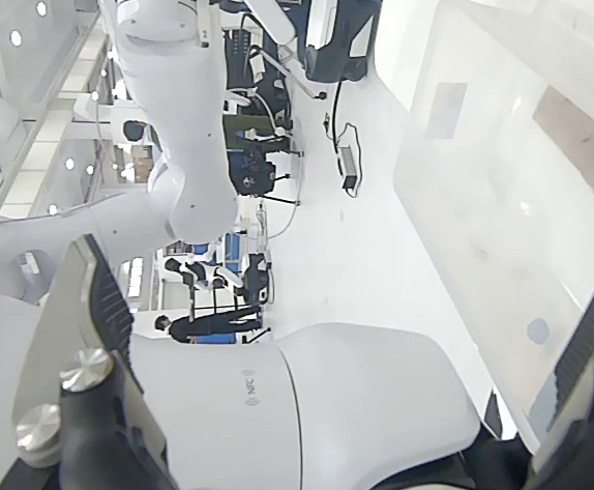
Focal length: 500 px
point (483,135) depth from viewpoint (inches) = 18.9
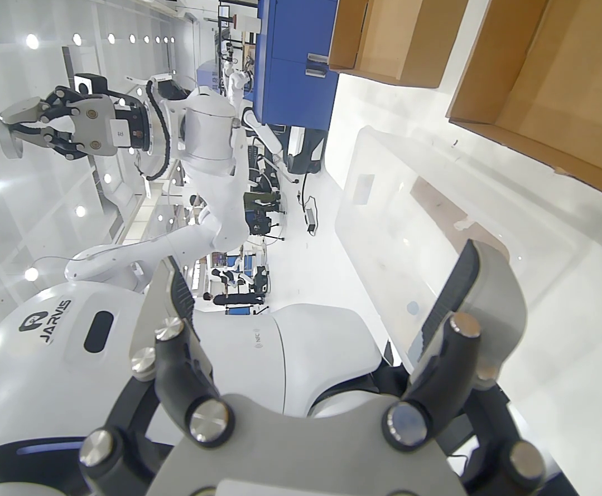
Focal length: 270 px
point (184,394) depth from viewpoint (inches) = 2.6
